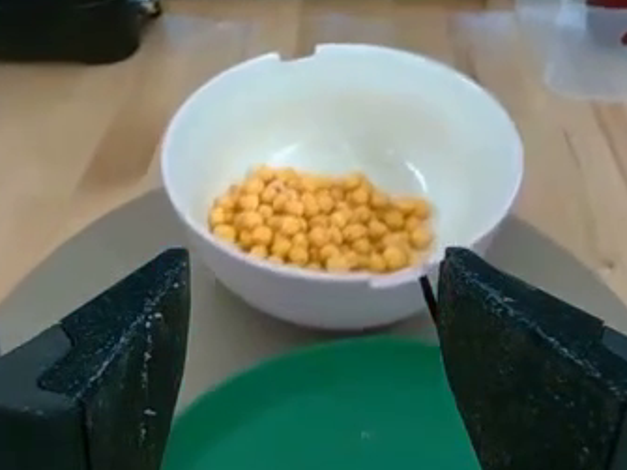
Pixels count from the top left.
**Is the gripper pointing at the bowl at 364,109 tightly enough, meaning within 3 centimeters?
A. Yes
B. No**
B. No

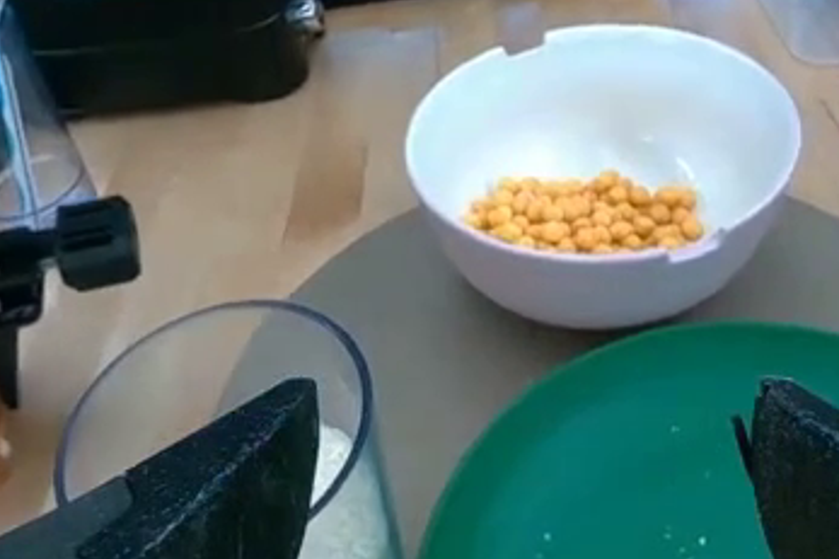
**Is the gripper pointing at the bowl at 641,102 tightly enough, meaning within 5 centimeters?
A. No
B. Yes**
A. No

